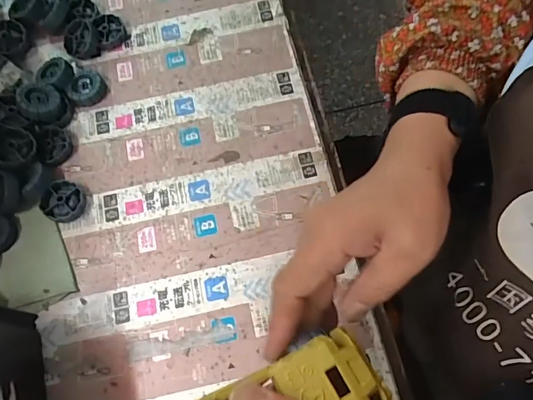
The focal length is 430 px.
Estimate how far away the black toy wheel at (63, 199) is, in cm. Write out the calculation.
Edge pixels: (39, 204), (87, 204)
True size ≈ 4.4 cm
Size in pixels = 87 - 39 = 48 px
Depth = focal length · true size / size in pixels = 430 · 4.4 / 48 = 39.4 cm
